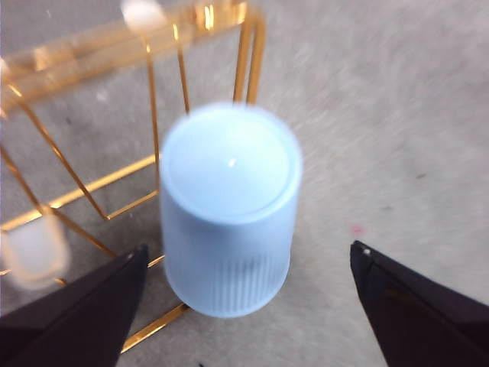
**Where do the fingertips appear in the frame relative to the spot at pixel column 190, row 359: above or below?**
In the frame, the fingertips are above the spot at pixel column 190, row 359.

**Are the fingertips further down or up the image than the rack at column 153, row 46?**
In the image, the fingertips appear further down.

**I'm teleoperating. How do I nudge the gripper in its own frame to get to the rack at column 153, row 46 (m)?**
Move 0.043 m to the left, 0.075 m up and 0.053 m forward.

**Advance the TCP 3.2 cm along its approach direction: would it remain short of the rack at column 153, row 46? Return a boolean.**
true

